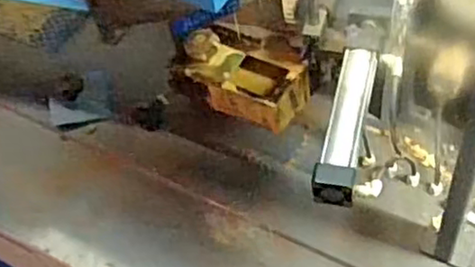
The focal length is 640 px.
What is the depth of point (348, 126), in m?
0.79
